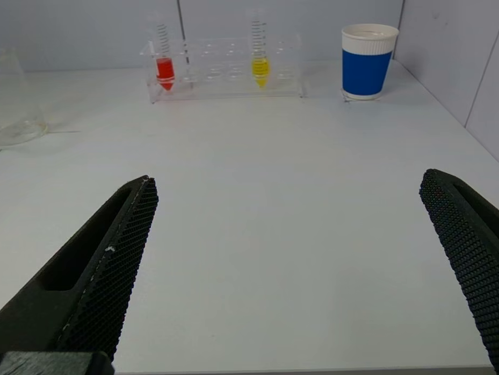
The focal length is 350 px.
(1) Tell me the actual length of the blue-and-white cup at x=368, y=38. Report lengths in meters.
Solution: 0.111
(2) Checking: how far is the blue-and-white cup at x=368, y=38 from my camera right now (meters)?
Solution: 0.457
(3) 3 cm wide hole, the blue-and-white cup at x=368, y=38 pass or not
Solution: Nope
